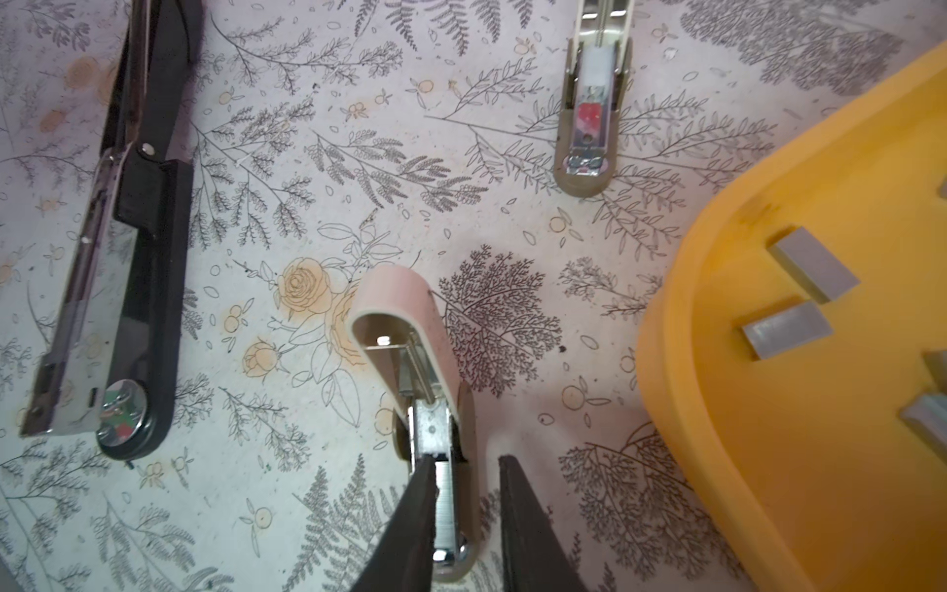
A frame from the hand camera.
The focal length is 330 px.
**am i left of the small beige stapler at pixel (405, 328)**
No.

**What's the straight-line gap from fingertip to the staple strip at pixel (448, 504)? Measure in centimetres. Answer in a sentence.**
It measures 3.0 centimetres.

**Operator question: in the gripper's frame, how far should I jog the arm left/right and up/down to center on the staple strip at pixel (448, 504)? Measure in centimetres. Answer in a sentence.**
Shift 0.6 centimetres left and 2.8 centimetres down.

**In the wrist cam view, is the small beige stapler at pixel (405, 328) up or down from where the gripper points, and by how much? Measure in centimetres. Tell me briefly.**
Should be 3.8 centimetres up.

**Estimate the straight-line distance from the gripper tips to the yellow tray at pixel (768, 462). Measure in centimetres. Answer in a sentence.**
It's 11.1 centimetres.

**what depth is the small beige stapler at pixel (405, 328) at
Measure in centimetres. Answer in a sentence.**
It's about 9.0 centimetres away.

